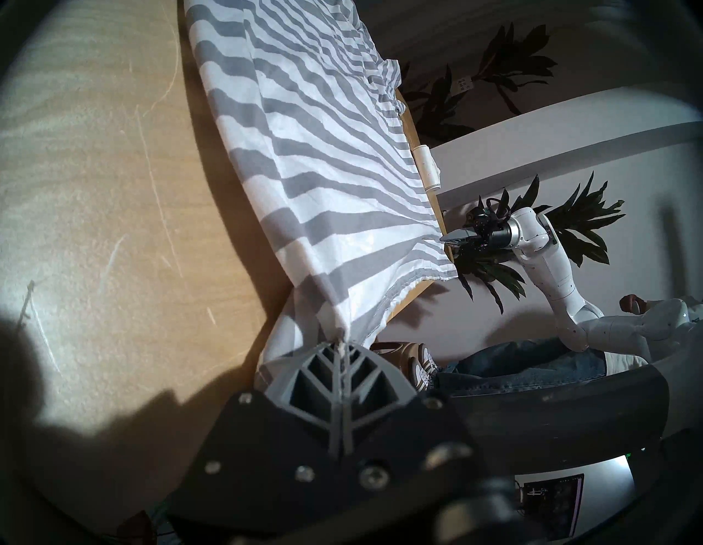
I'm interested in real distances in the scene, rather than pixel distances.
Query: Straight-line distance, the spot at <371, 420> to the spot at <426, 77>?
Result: Close to 193.9 cm.
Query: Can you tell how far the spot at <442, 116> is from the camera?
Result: I'd say 141.6 cm.
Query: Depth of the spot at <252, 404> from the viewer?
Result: That's 7.3 cm.
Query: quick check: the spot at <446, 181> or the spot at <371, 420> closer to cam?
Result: The spot at <371, 420>, by the look of it.
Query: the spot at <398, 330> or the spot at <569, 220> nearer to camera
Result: The spot at <569, 220> sits closer.
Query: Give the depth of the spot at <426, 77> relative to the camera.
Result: Its depth is about 149.6 cm.
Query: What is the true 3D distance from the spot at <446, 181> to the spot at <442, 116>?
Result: About 55.0 cm apart.
